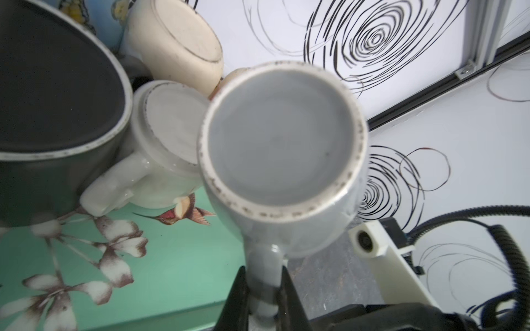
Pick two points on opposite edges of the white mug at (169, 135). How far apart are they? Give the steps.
True size ≈ 10.7 cm
Edges: (134, 203), (194, 89)
Apparent size = √((194 - 134)² + (203 - 89)²) = 129 px
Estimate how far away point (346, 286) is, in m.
0.39
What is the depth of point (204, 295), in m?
0.18
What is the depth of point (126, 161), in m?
0.12
